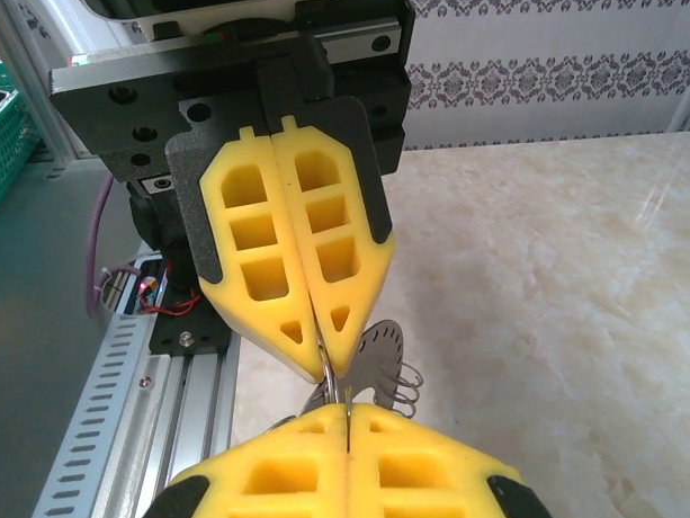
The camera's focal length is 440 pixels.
**Question:** Tell me the distance from the camera to the spot at (150, 294).
Options: 450 mm | 775 mm
**Answer:** 450 mm

**Question:** Camera-to-spot at (408, 203) range?
Options: 565 mm | 277 mm | 1152 mm | 136 mm
**Answer:** 565 mm

**Question:** Could you work out the distance between the spot at (290, 391) and the spot at (202, 243)?
Options: 281 mm | 650 mm | 185 mm | 427 mm
**Answer:** 281 mm

**Question:** Which is at less depth: the spot at (202, 243) or the spot at (290, 391)?
Options: the spot at (290, 391) | the spot at (202, 243)
**Answer:** the spot at (202, 243)

**Question:** Is the separation between the spot at (123, 277) and the camera under 250 mm?
Options: Yes | No
**Answer:** No

**Question:** does the spot at (354, 199) sit further than 200 mm away from the lens
Options: No | Yes
**Answer:** No

**Question:** Give me the depth of the spot at (517, 307).
Options: 291 mm | 628 mm | 428 mm | 923 mm
**Answer:** 428 mm

